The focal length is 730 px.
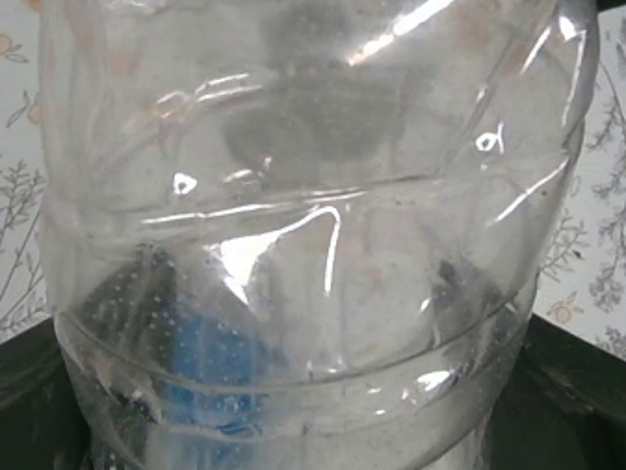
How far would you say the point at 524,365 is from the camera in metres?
0.09

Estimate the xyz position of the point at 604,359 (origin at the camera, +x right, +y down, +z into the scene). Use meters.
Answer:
(0.036, 0.015, 0.091)

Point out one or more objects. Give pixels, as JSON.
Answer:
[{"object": "plain clear bottle", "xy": [307, 104]}]

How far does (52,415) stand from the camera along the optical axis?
84mm

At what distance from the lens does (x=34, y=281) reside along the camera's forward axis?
0.31 meters

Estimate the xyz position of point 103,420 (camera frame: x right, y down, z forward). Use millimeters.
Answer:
(-29, 26, 103)

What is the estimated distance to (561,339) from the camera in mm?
98

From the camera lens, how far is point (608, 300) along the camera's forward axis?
0.36 meters

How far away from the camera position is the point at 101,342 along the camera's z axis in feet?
0.34

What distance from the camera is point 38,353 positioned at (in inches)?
3.70

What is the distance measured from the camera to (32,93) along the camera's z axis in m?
0.32
